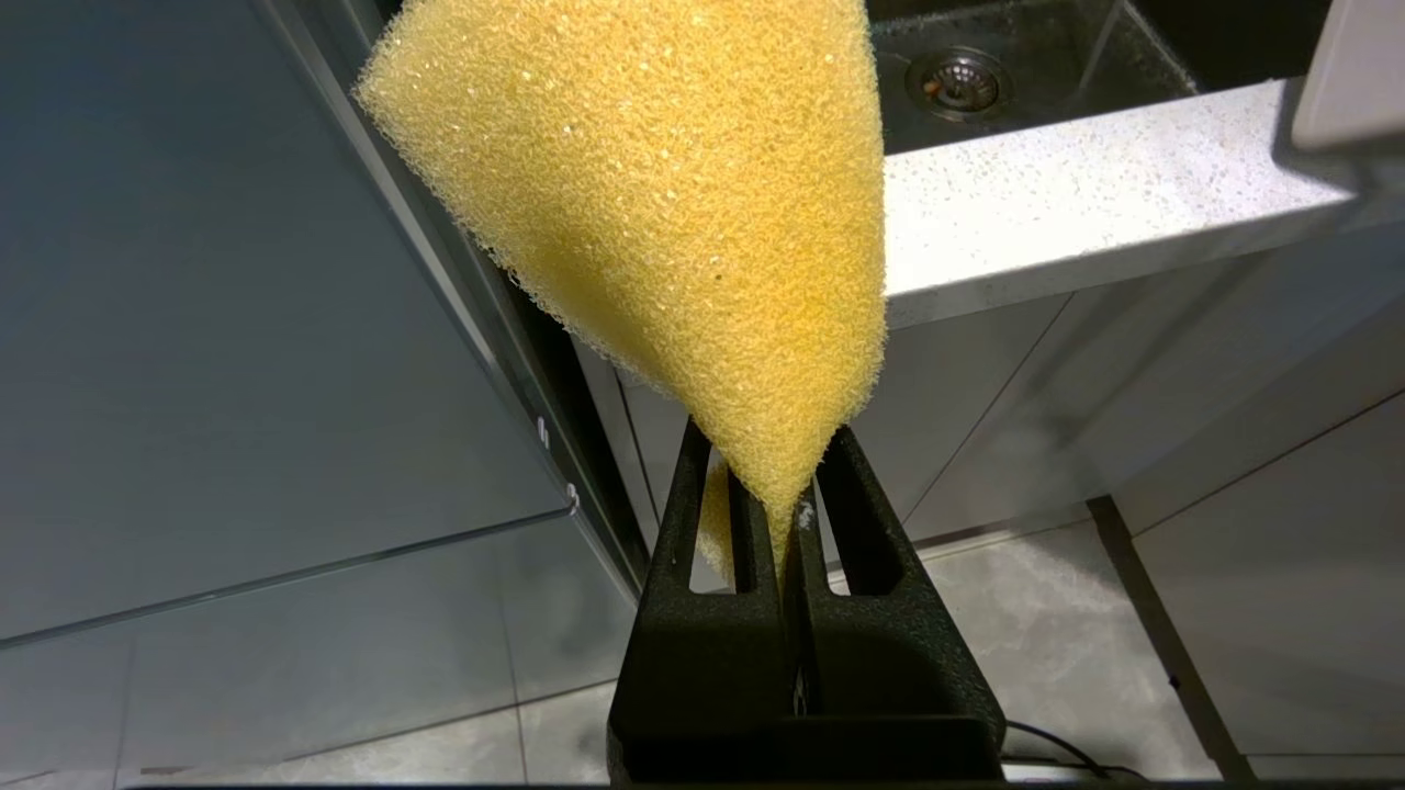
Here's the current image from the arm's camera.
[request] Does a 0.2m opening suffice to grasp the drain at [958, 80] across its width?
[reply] yes
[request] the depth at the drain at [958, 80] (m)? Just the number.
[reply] 0.79
